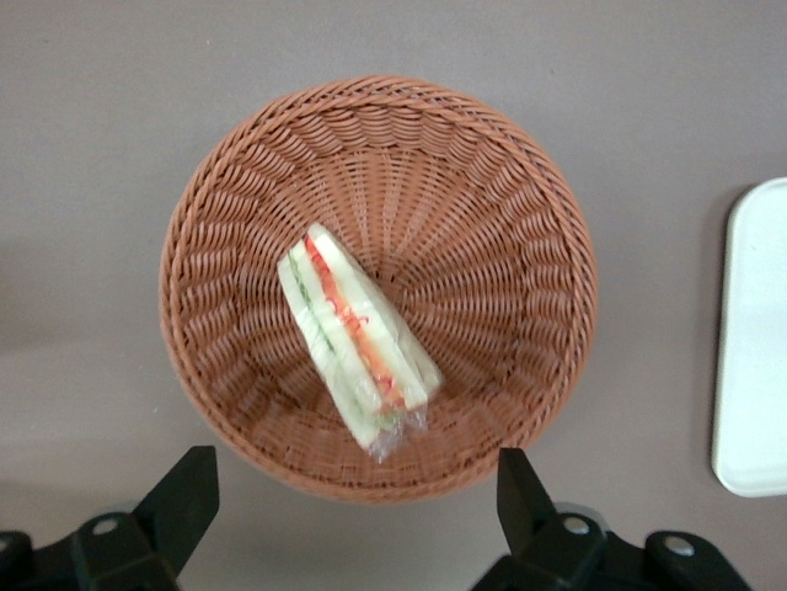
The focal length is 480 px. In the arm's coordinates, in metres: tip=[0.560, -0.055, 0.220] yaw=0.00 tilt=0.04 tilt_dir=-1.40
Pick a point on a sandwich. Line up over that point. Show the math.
Sandwich: at (358, 339)
Going straight down, the gripper lands at: (373, 354)
Gap right in the picture ≈ -0.009 m
Gap up in the picture ≈ 0.007 m
Picture right, in the arm's axes = (cos(yaw), sin(yaw)) = (cos(0.00), sin(0.00)) = (1.000, 0.000)
Picture up, in the arm's axes = (-sin(yaw), cos(yaw)) = (0.000, 1.000)
Move = gap right * picture right + gap up * picture up = -0.009 * (1.000, 0.000) + 0.007 * (0.000, 1.000) = (-0.009, 0.007) m
Target = tip + move = (0.560, -0.055) + (-0.009, 0.007) = (0.551, -0.048) m
Length of the move = sqrt((-0.009)^2 + 0.007^2) = 0.011 m
Already lined up (within 0.02 m)? 0.011 < 0.02, so yes
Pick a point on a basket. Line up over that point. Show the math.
Basket: at (492, 271)
Going straight down, the gripper lands at: (373, 354)
Gap right in the picture ≈ 0.086 m
Gap up in the picture ≈ 0.034 m
Picture right, in the arm's axes = (cos(yaw), sin(yaw)) = (cos(0.00), sin(0.00)) = (1.000, 0.000)
Picture up, in the arm's axes = (-sin(yaw), cos(yaw)) = (0.000, 1.000)
Move = gap right * picture right + gap up * picture up = 0.086 * (1.000, 0.000) + 0.034 * (0.000, 1.000) = (0.086, 0.034) m
Target = tip + move = (0.560, -0.055) + (0.086, 0.034) = (0.646, -0.021) m
Length of the move = sqrt(0.086^2 + 0.034^2) = 0.092 m
Already lined up (within 0.02 m)? 0.092 >= 0.02, so no
